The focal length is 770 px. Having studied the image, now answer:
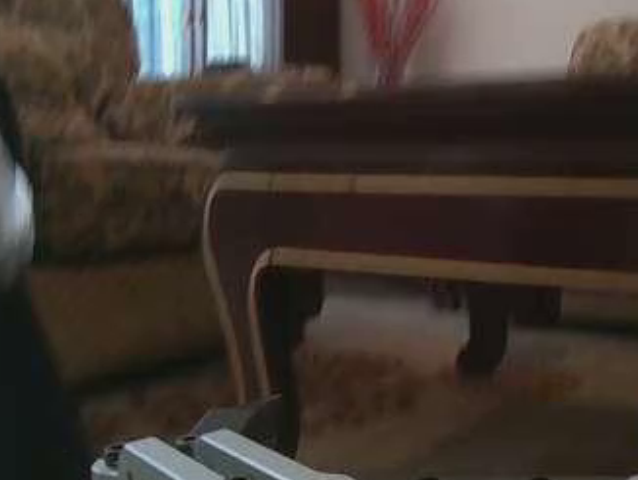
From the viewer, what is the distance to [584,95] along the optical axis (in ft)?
2.253

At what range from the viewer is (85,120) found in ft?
6.181

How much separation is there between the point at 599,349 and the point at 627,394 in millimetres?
385

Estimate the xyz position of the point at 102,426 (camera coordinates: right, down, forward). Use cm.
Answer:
(-34.4, 30.1, 130.2)

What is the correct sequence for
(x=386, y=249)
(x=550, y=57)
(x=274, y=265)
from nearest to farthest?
(x=386, y=249), (x=274, y=265), (x=550, y=57)

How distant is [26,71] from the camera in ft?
5.885

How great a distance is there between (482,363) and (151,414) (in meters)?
0.661

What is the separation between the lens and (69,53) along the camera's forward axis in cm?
195.0

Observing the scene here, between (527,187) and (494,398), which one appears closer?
(527,187)

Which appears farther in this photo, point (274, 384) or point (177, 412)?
point (177, 412)

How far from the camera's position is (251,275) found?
983 millimetres

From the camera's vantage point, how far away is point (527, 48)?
2.898 meters

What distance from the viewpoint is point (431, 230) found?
82.2cm

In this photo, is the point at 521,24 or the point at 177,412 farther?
the point at 521,24

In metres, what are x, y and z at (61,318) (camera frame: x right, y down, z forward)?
(-0.427, 0.132, 1.363)

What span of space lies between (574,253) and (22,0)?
164.5 cm

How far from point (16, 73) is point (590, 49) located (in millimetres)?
1736

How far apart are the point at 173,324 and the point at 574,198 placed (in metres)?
1.018

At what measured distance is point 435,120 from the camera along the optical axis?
0.790 meters

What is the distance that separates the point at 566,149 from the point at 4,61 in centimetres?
140.2

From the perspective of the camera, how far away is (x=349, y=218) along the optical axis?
88.4 cm

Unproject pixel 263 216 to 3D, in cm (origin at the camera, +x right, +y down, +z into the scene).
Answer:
(-6.5, -2.9, 95.9)

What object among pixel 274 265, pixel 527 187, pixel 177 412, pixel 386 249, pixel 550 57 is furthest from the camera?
pixel 550 57
